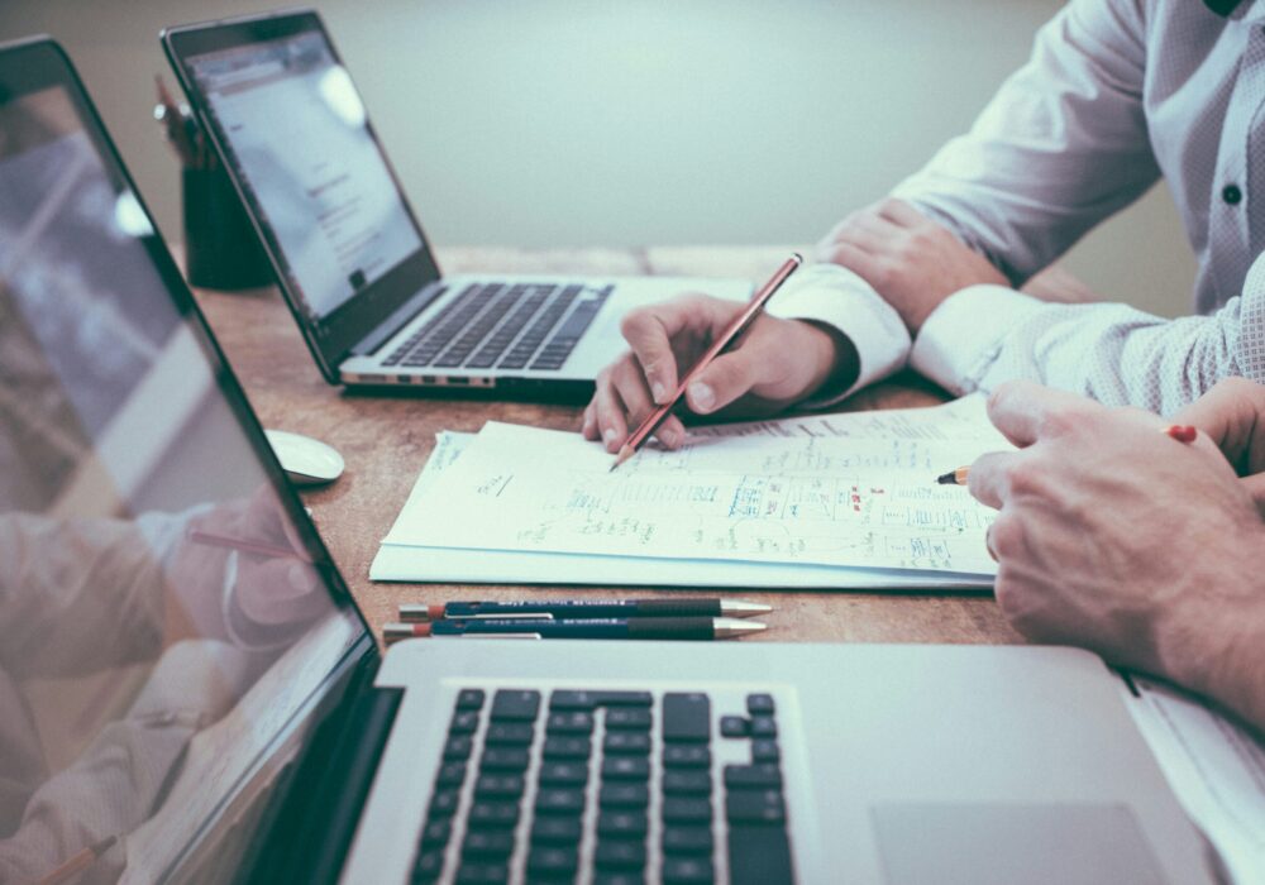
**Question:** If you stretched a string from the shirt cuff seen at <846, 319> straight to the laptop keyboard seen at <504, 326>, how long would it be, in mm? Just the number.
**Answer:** 194

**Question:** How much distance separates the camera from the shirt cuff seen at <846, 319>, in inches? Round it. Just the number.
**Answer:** 26

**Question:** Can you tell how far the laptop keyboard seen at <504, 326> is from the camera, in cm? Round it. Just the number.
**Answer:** 72

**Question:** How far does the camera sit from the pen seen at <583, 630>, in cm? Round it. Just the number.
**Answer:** 46

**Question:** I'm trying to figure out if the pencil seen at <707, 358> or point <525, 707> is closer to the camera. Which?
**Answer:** point <525, 707>

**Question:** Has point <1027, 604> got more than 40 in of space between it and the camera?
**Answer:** No

